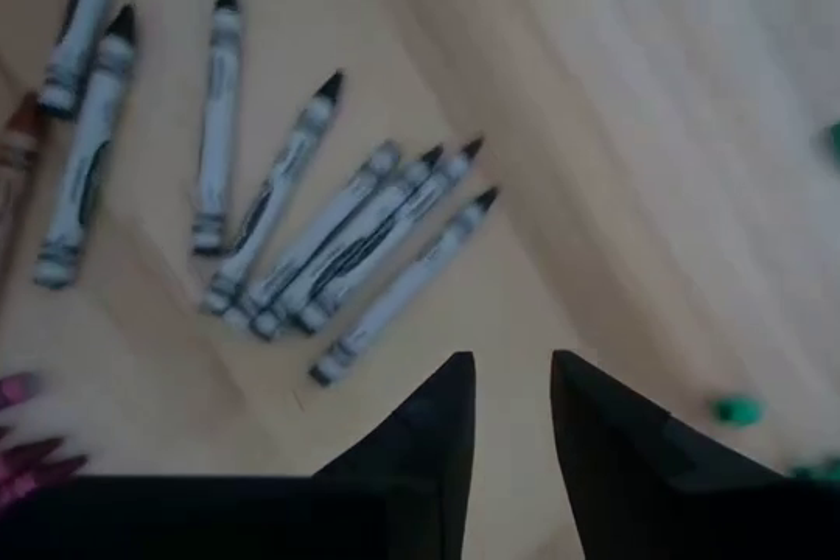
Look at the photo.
- If I push the tan crayon at (16,148) from its left side, will it move toward the centre or away from the centre of the photo?
a. toward the centre
b. away from the centre
- a. toward the centre
- If the gripper were directly over the grey crayon at (313,123) but should be over the tan crayon at (16,148), which way should it shift to correct the error, right or left?
a. left
b. right
- a. left
- Would a rightward sideways sweep of the gripper, in the camera's view, be the direction that could clip the grey crayon at (313,123)?
a. yes
b. no
- b. no
